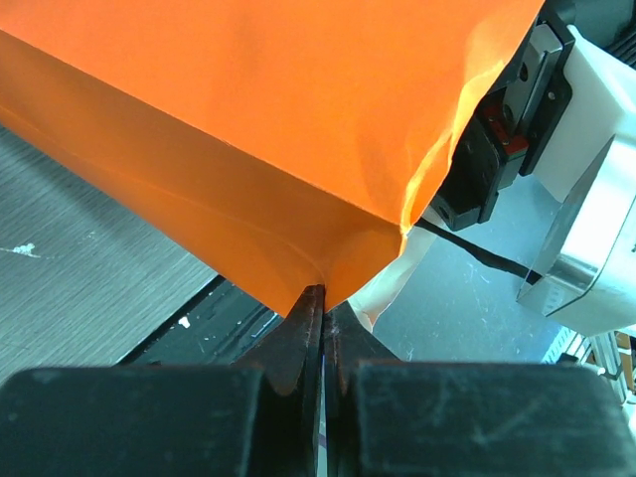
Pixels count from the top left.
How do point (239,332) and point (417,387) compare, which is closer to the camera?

Point (417,387).

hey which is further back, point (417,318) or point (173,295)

Point (417,318).

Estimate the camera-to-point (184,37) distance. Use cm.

13 centimeters.

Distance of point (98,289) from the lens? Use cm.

30 centimeters.

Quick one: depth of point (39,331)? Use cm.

28 centimeters.

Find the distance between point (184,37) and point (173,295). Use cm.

24 centimeters.

